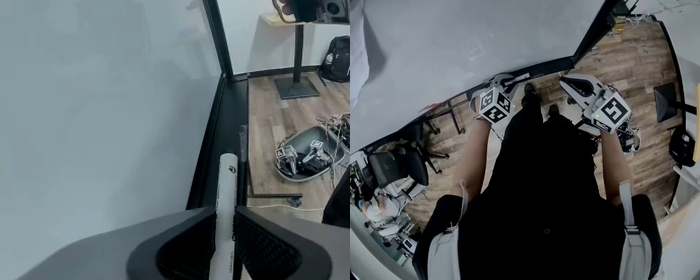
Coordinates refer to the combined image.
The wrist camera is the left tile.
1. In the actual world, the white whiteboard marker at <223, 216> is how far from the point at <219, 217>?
About 0.3 centimetres
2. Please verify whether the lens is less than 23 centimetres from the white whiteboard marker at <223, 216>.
Yes
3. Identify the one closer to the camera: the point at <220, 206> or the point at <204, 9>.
The point at <220, 206>
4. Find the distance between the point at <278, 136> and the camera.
About 98.9 centimetres
